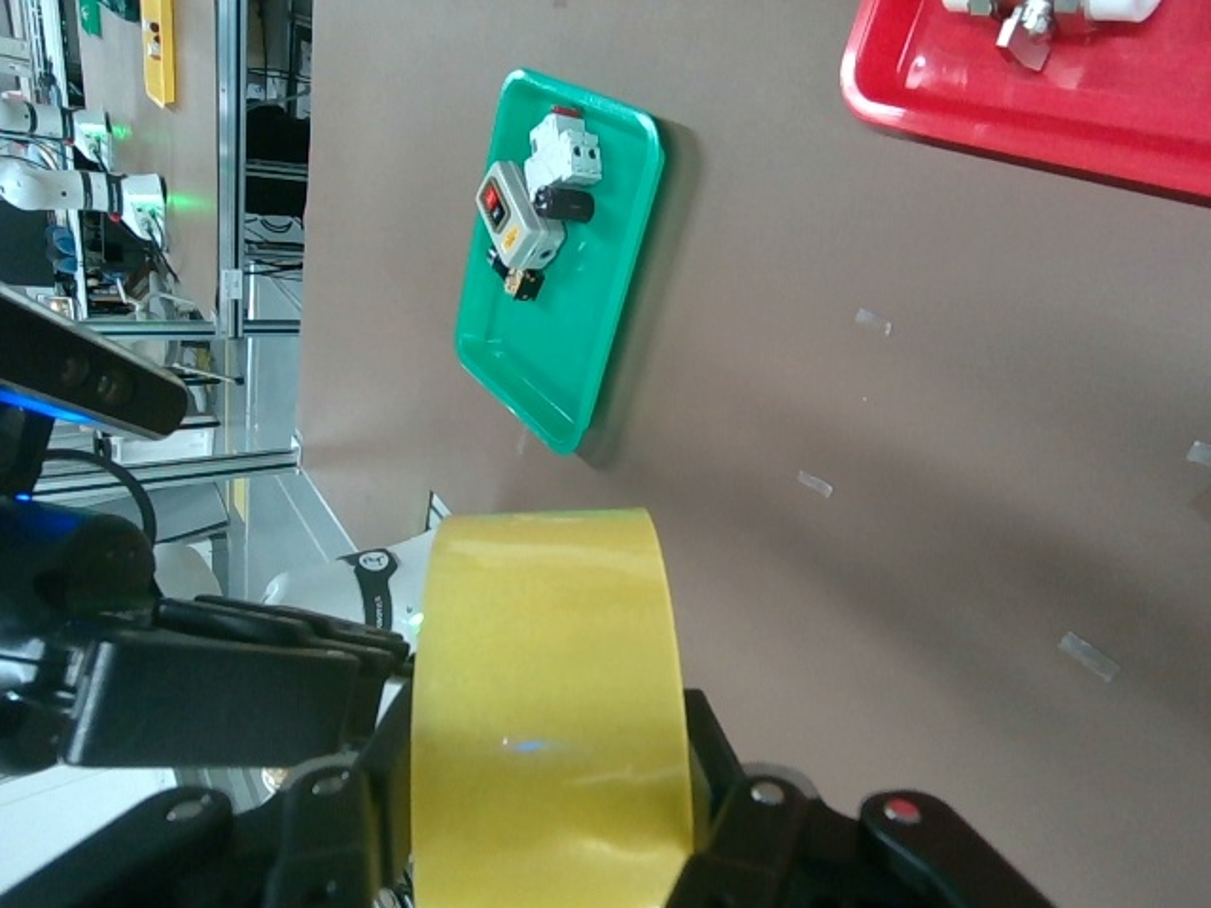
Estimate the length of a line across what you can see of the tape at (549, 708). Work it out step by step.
Real size ≈ 4.9 cm
Edge pixels: (415, 709), (684, 709)
Size in the image = 684 - 415 = 269 px
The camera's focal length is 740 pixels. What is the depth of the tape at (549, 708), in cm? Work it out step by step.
Distance = focal length × real size / size in the image = 740 × 4.9 / 269 = 13.5 cm
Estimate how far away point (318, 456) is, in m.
1.430
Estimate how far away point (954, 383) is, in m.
0.465
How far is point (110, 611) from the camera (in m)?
0.197
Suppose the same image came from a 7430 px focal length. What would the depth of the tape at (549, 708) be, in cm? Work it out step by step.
Distance = focal length × real size / size in the image = 7430 × 4.9 / 269 = 135.3 cm
